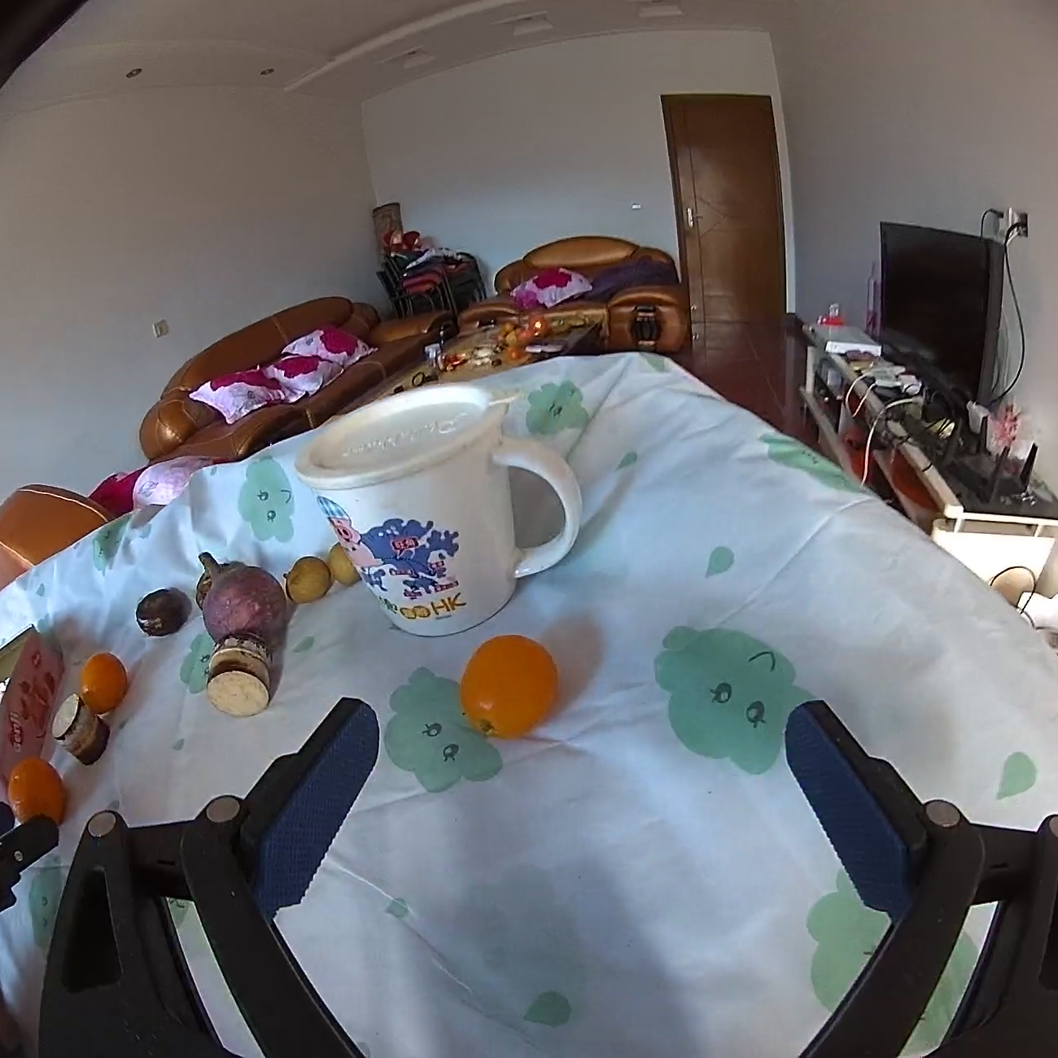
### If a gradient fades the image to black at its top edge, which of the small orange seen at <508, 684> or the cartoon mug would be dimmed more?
The cartoon mug.

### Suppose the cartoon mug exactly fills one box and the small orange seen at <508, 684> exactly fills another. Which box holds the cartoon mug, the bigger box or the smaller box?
The bigger box.

